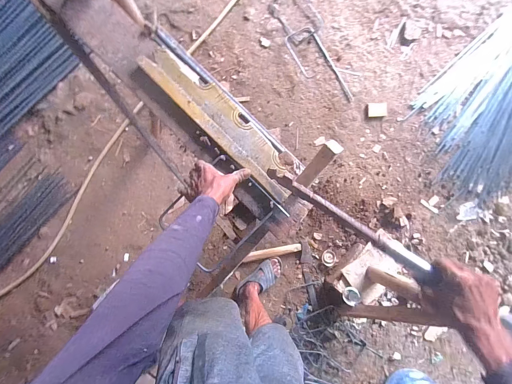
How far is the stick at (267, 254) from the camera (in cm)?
132.1
